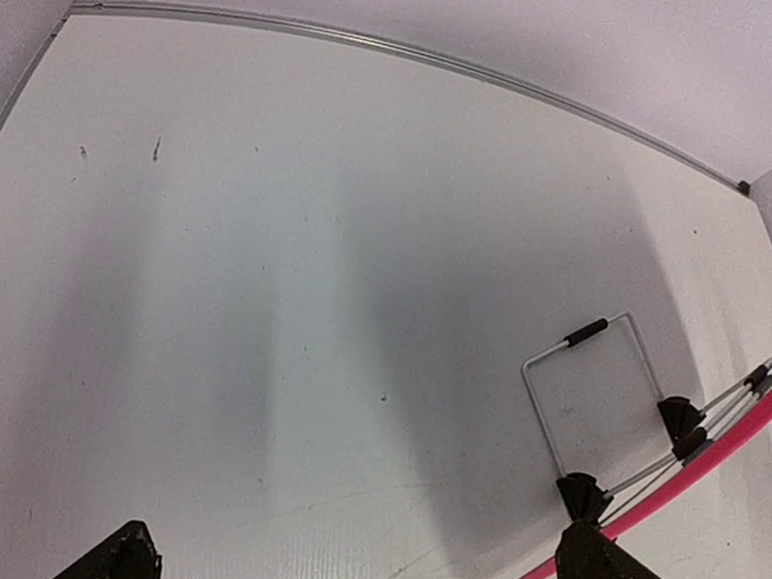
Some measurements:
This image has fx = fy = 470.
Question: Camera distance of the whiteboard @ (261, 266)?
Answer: 329 millimeters

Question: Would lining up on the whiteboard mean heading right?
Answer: no

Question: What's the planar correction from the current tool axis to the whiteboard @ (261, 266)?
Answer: left by 73 millimeters, down by 25 millimeters

